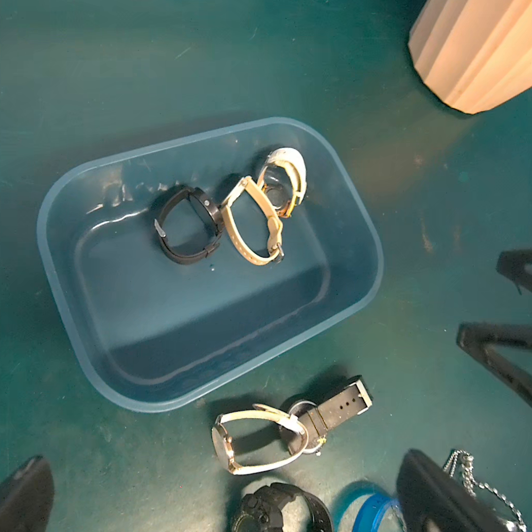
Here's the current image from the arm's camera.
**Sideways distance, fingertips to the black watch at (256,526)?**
right: 2.0 cm

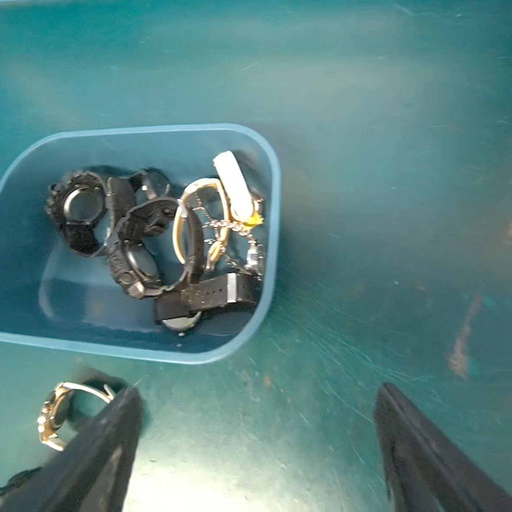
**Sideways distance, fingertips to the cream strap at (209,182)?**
left: 3.7 cm

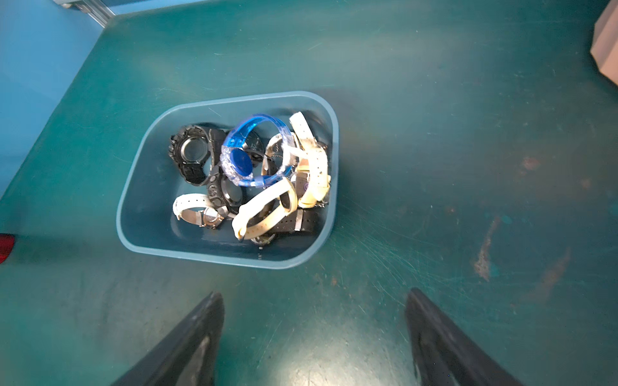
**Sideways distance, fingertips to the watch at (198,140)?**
left: 14.3 cm

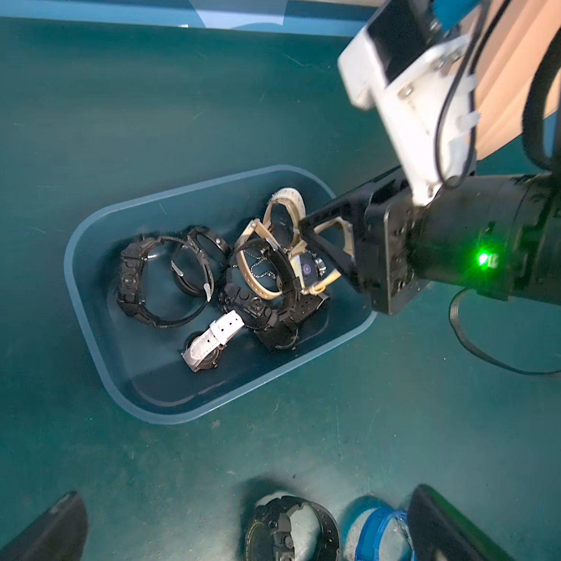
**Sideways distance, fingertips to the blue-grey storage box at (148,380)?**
left: 8.2 cm

